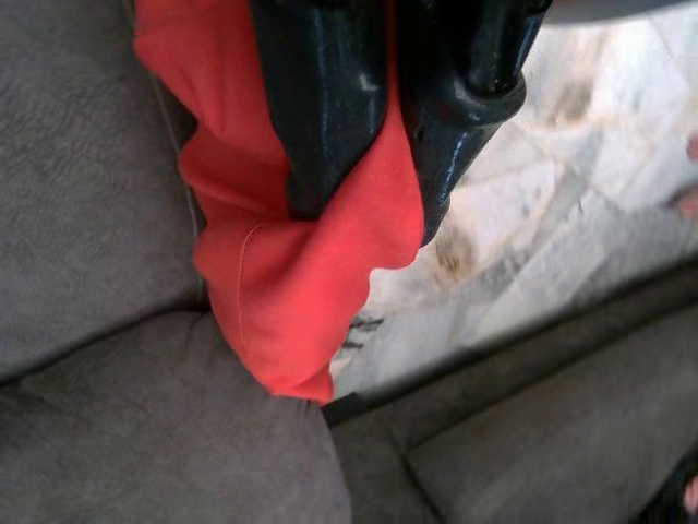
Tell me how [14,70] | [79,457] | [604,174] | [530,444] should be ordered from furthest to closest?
[604,174]
[530,444]
[79,457]
[14,70]

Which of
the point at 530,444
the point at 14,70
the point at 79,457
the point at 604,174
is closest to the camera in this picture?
the point at 14,70

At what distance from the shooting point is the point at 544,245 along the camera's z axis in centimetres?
113.8

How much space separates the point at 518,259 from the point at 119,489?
1058mm

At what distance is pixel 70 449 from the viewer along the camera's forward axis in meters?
0.233

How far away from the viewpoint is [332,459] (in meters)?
0.306

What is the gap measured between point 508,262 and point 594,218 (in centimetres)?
28.9

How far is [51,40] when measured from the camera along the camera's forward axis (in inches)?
8.20

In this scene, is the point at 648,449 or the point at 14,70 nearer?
the point at 14,70

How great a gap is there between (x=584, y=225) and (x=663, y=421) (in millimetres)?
503

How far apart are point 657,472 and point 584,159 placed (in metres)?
0.746

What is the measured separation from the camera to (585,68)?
89.4 cm

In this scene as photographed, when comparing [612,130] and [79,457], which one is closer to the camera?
[79,457]

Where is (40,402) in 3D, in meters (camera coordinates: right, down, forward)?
(-0.179, 0.082, 0.245)

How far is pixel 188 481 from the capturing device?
0.797 feet

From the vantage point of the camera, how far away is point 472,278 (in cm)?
108.8

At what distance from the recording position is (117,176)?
0.812ft

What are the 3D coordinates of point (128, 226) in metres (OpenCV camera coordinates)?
(-0.137, -0.020, 0.261)

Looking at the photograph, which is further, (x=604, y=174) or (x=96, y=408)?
(x=604, y=174)

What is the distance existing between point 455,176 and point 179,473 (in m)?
0.248

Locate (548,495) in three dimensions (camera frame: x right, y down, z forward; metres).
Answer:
(0.398, 0.483, 0.882)

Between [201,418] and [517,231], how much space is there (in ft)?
3.168

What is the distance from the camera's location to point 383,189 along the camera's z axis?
0.064m
